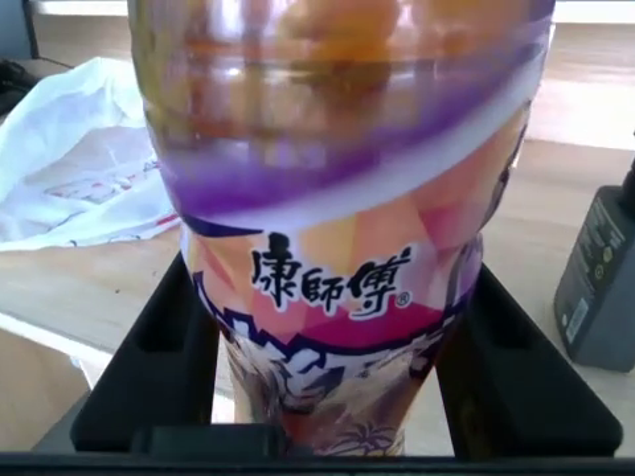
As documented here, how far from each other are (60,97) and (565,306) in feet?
1.926

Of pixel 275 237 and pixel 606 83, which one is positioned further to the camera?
pixel 606 83

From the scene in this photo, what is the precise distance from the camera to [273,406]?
0.301 feet

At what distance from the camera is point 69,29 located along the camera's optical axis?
0.776 m

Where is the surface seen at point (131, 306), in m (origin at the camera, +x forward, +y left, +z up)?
(0.335, 0.146, -0.054)

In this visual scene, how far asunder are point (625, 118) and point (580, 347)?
403 mm

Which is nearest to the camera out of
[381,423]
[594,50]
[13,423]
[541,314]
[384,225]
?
[384,225]

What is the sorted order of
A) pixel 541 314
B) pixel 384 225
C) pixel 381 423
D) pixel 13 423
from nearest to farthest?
pixel 384 225 < pixel 381 423 < pixel 541 314 < pixel 13 423

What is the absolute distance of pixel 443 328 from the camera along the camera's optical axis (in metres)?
0.086

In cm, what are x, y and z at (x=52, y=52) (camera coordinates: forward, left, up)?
(81.6, 51.6, 36.2)

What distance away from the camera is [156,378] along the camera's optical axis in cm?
7.5

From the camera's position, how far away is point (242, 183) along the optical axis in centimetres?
6.3

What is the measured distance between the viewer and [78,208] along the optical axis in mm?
447

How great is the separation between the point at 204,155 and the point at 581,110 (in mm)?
619

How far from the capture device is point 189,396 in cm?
7.3

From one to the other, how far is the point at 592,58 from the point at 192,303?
59.6 cm

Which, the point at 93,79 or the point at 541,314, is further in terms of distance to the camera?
the point at 93,79

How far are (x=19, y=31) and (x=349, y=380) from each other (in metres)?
0.804

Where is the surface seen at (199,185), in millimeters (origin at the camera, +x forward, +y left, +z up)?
(67, 18, 8)

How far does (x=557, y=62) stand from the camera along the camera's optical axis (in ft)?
1.759

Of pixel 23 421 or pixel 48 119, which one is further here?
pixel 23 421

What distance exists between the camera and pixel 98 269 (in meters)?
0.374

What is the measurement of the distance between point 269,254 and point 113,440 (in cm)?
3.7
